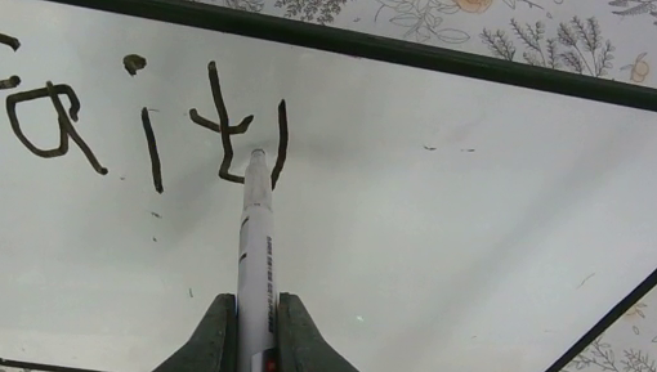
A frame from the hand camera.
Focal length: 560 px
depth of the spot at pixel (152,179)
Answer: Approximately 0.192 meters.
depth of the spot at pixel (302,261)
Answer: Approximately 0.225 meters.
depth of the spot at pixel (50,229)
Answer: Approximately 0.206 meters.
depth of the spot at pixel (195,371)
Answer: Approximately 0.086 meters.
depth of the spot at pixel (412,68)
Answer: Approximately 0.173 meters.
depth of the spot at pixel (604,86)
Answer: Approximately 0.184 meters.
